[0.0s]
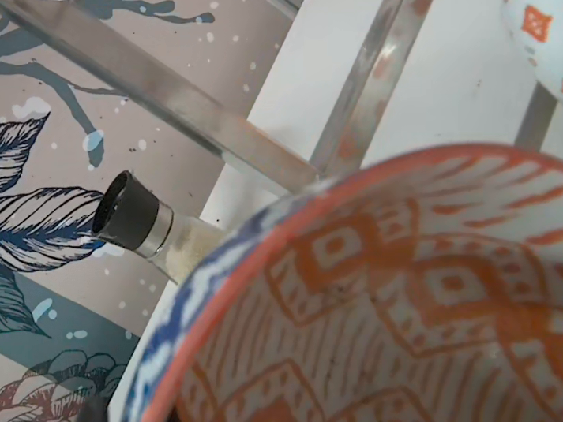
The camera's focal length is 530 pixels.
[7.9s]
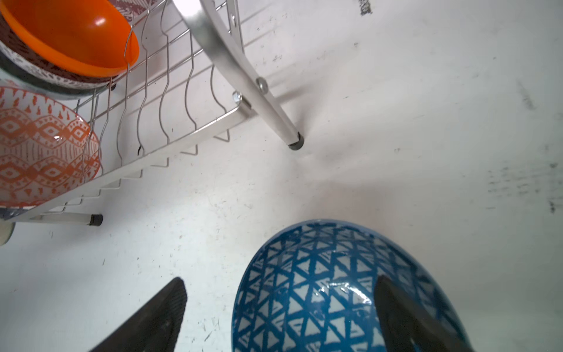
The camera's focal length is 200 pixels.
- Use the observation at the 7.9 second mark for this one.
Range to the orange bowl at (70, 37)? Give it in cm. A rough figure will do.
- ~23 cm
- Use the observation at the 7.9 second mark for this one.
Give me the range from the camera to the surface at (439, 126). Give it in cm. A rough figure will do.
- ~15 cm
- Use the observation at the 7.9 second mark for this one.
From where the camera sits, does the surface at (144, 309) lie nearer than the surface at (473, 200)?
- Yes
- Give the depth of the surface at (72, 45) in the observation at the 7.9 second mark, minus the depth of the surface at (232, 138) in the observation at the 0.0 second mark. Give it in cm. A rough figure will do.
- 5 cm
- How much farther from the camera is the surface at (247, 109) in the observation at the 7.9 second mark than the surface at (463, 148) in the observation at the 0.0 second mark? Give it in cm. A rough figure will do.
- 2 cm
